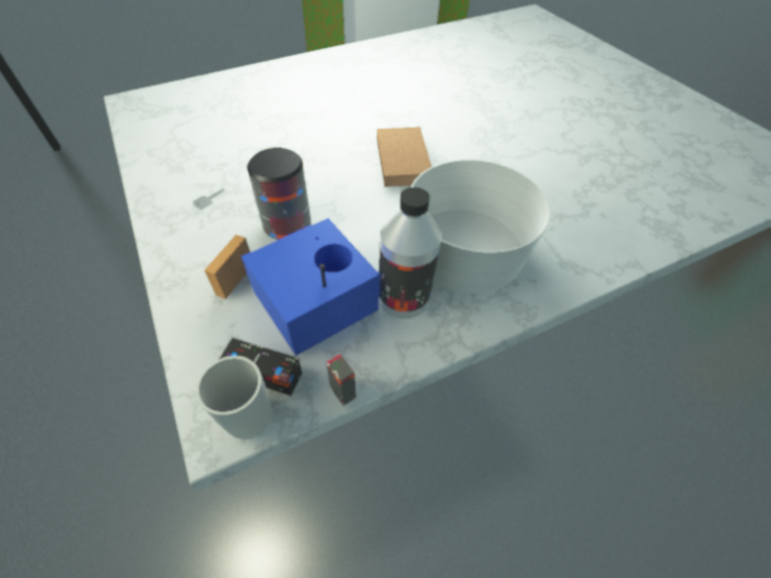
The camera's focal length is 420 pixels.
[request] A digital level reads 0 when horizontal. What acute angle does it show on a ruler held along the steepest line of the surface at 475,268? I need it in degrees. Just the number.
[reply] 85
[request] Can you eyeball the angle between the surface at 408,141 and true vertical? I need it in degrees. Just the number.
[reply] 90
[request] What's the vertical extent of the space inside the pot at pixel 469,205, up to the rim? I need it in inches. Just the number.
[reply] 3.3
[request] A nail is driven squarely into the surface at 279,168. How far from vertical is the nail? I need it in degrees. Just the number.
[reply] 0
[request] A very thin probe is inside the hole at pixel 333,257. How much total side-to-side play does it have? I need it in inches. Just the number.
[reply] 1.8
